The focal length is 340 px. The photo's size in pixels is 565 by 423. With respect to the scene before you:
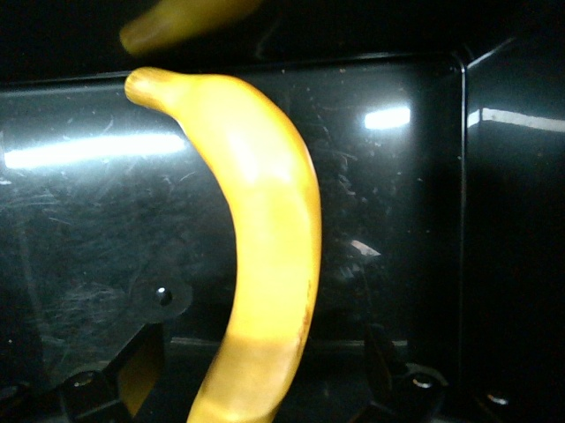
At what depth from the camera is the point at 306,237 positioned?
0.410 ft

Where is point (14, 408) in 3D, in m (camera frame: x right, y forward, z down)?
(-0.074, 0.093, 0.053)

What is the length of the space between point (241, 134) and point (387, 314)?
0.364 feet

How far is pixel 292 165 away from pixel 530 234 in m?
0.09

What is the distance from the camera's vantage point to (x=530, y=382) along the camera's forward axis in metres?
0.13

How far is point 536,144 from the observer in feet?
0.39

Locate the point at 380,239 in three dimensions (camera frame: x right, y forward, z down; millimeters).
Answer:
(45, 163, 11)

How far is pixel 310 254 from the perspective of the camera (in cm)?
12.6

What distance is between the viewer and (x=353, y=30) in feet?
0.42

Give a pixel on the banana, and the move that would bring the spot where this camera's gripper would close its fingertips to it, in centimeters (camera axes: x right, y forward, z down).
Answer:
(265,256), offset (0.3, -3.9, -4.7)

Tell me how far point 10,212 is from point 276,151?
144mm

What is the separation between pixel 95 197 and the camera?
16.7 centimetres

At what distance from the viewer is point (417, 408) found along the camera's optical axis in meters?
0.09

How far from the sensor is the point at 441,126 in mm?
154

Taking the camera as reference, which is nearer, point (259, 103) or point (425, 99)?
point (259, 103)

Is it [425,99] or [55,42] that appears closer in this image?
[55,42]

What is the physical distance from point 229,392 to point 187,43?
0.14 m

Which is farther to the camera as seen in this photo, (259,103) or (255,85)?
(255,85)
